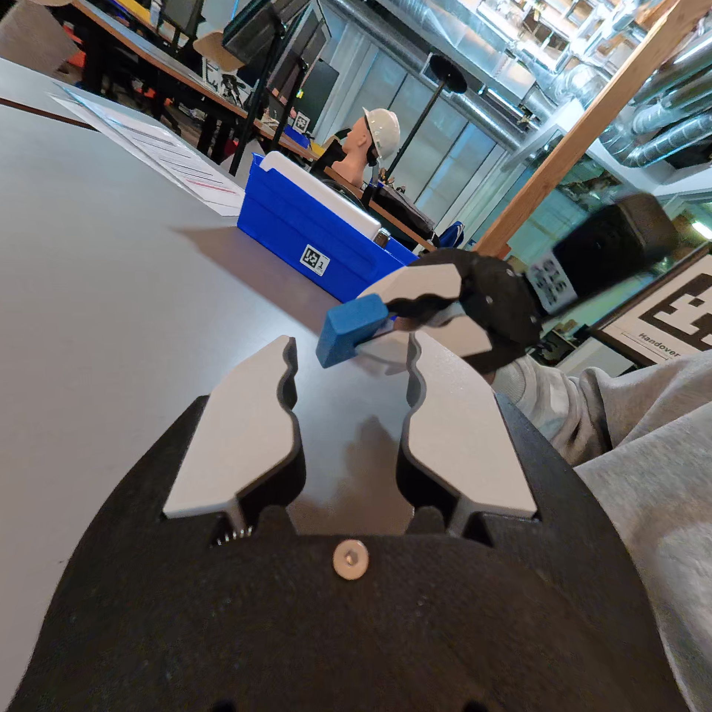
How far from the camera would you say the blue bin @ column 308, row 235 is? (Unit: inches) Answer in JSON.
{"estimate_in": 16.9}
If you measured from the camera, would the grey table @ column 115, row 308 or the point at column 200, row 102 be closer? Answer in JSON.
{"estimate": "grey table @ column 115, row 308"}
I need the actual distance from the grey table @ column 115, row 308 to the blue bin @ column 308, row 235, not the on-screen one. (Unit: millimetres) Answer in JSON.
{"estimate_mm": 279}
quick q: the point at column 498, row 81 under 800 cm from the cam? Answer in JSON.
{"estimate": true}
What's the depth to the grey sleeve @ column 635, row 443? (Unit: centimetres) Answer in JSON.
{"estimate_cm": 23.3}
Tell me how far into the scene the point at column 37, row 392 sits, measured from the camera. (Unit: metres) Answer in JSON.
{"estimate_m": 0.146}
